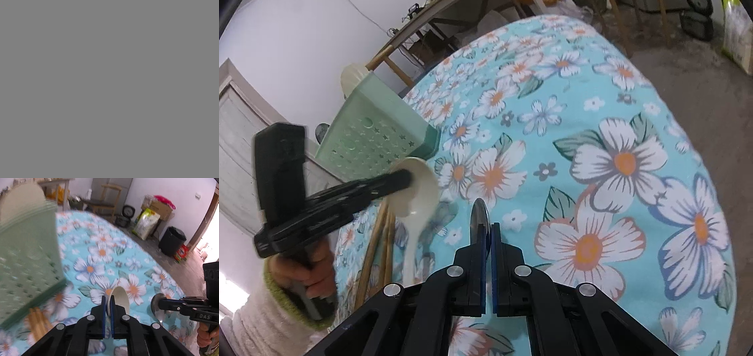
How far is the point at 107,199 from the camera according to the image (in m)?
1.573

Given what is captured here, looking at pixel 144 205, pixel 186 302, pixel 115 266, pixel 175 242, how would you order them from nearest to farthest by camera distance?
pixel 186 302 < pixel 115 266 < pixel 175 242 < pixel 144 205

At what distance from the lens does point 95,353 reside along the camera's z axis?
97mm

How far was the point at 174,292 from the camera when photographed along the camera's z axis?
21.2 centimetres

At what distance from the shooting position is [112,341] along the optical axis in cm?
11.6

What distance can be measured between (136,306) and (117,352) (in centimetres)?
8.9

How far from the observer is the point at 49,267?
0.350 ft

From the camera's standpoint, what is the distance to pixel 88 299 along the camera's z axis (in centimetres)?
15.4

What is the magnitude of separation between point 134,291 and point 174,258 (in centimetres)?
171.2

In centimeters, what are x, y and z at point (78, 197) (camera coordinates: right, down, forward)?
(-59.6, -139.1, 150.2)

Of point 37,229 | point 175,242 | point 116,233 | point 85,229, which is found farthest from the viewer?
point 175,242

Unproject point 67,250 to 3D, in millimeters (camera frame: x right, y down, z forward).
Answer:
(-96, -40, 209)

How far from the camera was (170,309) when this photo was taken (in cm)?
13.5

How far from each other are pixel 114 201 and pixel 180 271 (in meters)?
1.812

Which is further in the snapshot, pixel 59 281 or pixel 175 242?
pixel 175 242

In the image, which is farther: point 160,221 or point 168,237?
point 160,221

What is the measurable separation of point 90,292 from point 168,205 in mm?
1799

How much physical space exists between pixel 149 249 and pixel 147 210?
679 millimetres

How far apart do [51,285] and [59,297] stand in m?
0.027

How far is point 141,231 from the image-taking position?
145.1cm

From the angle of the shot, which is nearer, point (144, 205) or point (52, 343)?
point (52, 343)

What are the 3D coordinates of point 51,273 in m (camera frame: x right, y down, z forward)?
(-0.079, 0.007, 0.116)

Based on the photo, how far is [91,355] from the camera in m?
0.093
